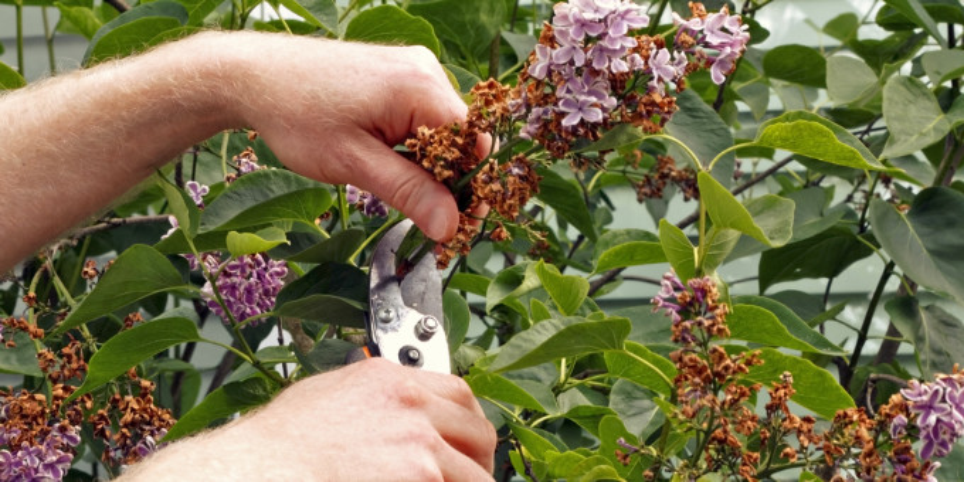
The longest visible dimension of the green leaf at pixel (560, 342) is 84 millimeters.
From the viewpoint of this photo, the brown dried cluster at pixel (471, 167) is 1155 millimeters away.
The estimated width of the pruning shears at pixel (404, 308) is 48 millimeters.
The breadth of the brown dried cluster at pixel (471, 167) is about 67 millimeters.
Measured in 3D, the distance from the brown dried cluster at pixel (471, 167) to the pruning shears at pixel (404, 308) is 122 millimeters.
